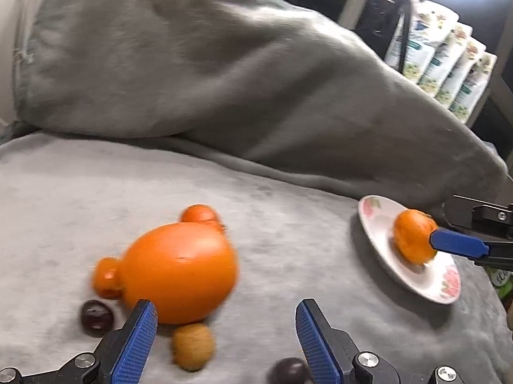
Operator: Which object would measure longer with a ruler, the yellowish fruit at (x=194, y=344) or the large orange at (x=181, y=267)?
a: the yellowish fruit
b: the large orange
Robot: b: the large orange
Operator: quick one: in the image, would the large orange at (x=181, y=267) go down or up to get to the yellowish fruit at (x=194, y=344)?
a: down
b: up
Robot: a: down
